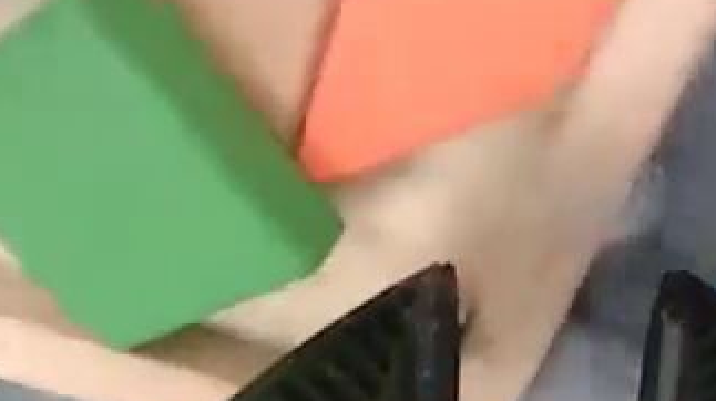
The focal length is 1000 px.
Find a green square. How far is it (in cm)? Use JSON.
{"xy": [98, 147], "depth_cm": 10.7}
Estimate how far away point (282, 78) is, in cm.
11.4
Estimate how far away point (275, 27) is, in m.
0.111
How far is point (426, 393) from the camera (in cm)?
11.1
